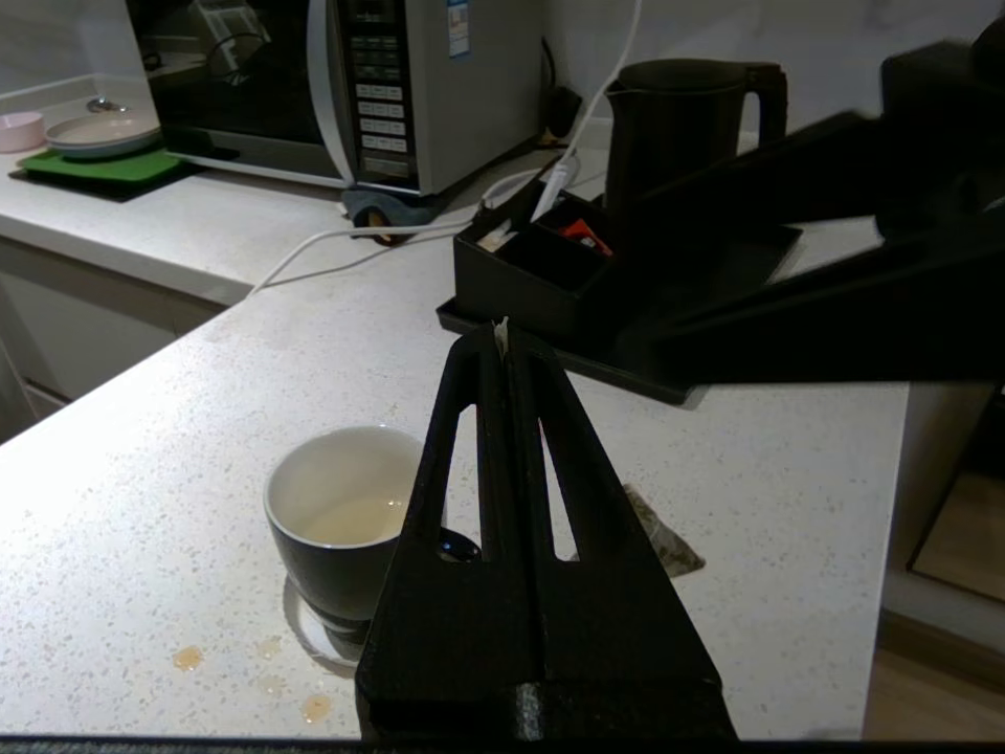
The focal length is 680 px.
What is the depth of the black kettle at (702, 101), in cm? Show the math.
Physical span ≈ 17.3 cm
Edges: (610, 147), (777, 66)
Span in pixels = √((777 − 610)² + (147 − 66)²) = 186 px
Distance from the camera = focal length × physical span ÷ span in pixels = 680 × 17.3 ÷ 186 = 63.2 cm
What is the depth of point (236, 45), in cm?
90.6
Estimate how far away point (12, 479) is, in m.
0.518
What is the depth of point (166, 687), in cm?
36.6
